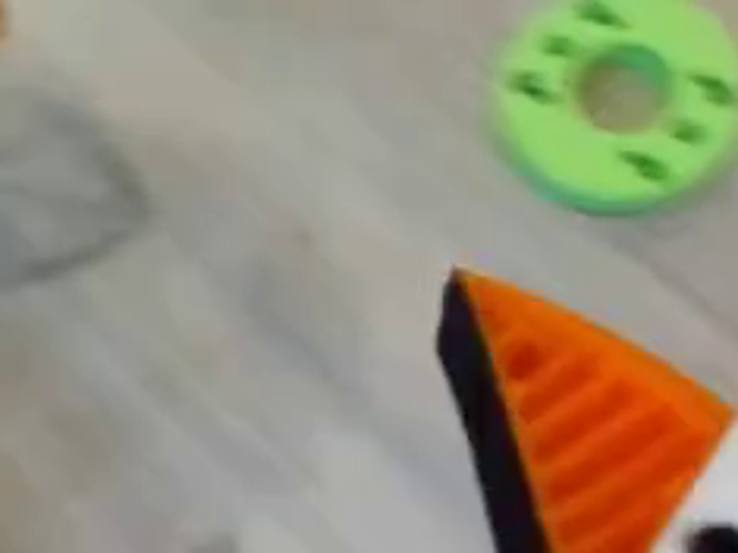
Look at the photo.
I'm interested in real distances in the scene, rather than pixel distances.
how far between the spot at (x=171, y=193) and the spot at (x=334, y=334)
Tell me briefly.
Answer:
That's roughly 8.9 cm.
What distance separates the spot at (x=158, y=105) from the camera? Tell me briefly.
Answer:
47.6 cm from the camera.
Tell me the distance between the spot at (x=32, y=463) and the spot at (x=42, y=180). Tell me briefly.
Answer:
My estimate is 11.8 cm.
Depth of the spot at (x=171, y=193) from the viewer? Tell me briefly.
Answer:
I'd estimate 46.5 cm.
What distance separates the spot at (x=268, y=281) from the camera? Tell me briefly.
Answer:
The camera is 45.5 cm from the spot at (x=268, y=281).
What is the direct line distance between the spot at (x=158, y=105) and the spot at (x=265, y=205)? Tell me briefly.
Answer:
Roughly 6.5 cm.
Depth to the spot at (x=32, y=463), please. Tell me briefly.
Answer:
I'd estimate 43.6 cm.
